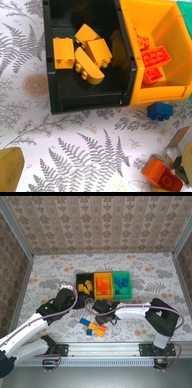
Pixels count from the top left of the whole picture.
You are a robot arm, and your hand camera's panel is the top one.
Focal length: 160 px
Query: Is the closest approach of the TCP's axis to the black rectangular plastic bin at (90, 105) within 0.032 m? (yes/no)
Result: no
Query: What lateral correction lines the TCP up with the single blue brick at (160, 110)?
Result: 0.10 m right
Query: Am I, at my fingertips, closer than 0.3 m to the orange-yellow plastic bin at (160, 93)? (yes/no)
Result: yes
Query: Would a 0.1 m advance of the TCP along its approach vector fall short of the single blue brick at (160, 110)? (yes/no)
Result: yes
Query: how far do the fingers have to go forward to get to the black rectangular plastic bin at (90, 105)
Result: 0.14 m
